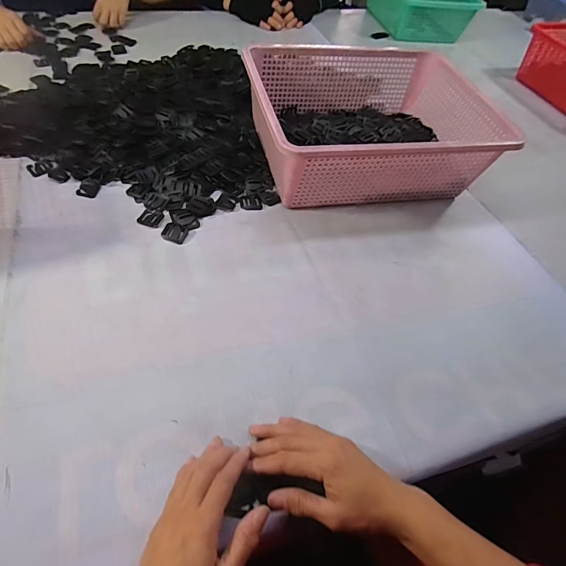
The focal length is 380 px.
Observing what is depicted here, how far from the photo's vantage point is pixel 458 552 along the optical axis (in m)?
0.314

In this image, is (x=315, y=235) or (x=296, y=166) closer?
(x=296, y=166)

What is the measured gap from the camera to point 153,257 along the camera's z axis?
1.662 ft

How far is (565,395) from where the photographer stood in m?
0.486

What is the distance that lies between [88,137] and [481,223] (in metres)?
0.656

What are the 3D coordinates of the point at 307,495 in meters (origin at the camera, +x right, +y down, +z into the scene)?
(0.020, 0.181, 0.326)

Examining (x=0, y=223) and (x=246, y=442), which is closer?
(x=246, y=442)

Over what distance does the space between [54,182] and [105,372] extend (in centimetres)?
34.5

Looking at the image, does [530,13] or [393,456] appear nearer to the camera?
[393,456]

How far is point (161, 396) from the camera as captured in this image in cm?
39.5

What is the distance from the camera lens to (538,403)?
1.534 feet

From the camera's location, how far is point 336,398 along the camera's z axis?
0.431 meters

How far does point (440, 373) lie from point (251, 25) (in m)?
1.011

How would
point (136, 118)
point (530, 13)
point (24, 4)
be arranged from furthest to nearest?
1. point (530, 13)
2. point (24, 4)
3. point (136, 118)

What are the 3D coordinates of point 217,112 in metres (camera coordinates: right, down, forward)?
(-0.123, -0.314, 0.703)

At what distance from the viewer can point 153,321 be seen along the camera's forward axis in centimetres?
44.7

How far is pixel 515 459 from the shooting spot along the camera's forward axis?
32.11 inches

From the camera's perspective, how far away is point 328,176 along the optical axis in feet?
1.864

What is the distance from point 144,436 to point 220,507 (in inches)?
4.45

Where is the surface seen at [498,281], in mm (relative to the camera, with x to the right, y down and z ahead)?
(300, -2, 573)

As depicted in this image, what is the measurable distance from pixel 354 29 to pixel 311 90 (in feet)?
2.270

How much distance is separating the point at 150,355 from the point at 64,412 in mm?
101

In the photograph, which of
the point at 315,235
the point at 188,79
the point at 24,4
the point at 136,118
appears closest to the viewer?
the point at 315,235
